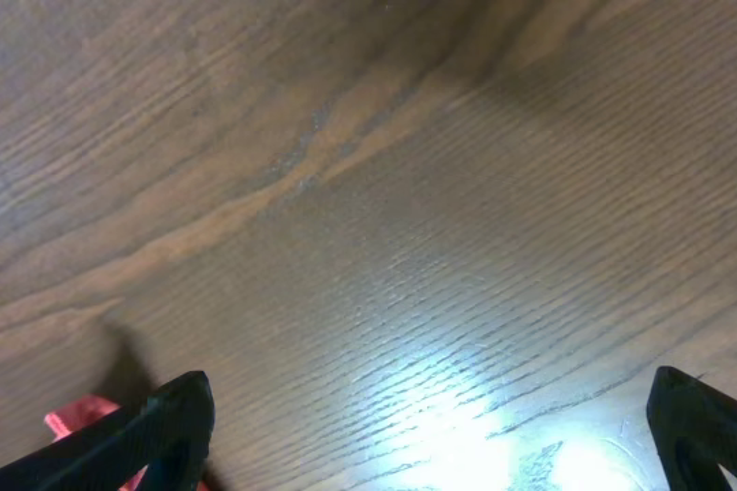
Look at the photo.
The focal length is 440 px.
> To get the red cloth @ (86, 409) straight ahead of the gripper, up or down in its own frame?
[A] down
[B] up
A
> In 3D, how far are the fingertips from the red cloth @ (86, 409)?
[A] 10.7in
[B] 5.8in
A
